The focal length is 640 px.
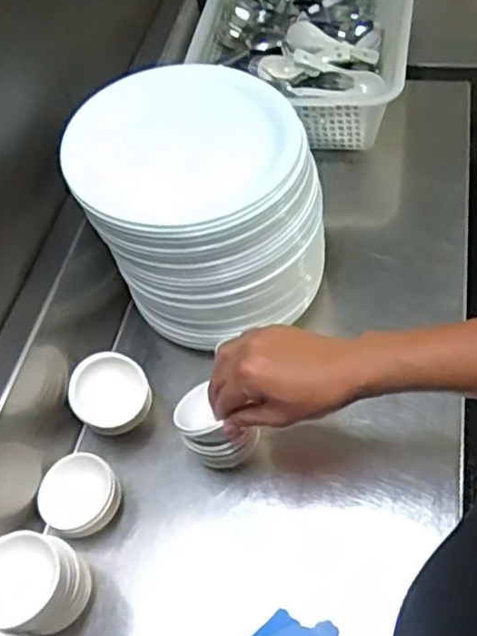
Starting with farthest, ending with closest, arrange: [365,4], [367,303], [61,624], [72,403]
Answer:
[365,4]
[367,303]
[72,403]
[61,624]

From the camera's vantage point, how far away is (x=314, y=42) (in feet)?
3.011

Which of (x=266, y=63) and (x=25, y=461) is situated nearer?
(x=25, y=461)

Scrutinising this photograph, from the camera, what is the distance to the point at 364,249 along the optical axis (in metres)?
0.794

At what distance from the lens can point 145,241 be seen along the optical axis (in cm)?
60.2

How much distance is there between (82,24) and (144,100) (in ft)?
2.037

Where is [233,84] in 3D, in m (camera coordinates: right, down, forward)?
(-0.003, -0.239, 0.661)

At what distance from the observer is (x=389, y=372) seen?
49.9 cm

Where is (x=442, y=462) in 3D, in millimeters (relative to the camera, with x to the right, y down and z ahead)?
(203, 143, 620)

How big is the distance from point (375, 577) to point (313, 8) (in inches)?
33.04

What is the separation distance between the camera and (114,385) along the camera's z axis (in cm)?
65.4

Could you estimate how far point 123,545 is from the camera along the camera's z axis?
2.102 ft

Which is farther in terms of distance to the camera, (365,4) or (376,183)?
(365,4)

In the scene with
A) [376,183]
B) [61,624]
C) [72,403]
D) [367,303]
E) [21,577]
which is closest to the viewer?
[21,577]

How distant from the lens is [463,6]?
131.0cm

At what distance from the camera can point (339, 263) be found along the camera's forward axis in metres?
0.785

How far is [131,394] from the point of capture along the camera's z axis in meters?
0.653

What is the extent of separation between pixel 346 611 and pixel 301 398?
0.997ft

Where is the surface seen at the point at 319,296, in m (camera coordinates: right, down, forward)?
(0.101, -0.026, 0.771)

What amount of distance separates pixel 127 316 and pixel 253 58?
1.504ft

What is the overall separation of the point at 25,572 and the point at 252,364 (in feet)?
0.800

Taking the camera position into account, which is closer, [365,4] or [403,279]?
[403,279]

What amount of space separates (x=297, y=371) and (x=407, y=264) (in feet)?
1.069
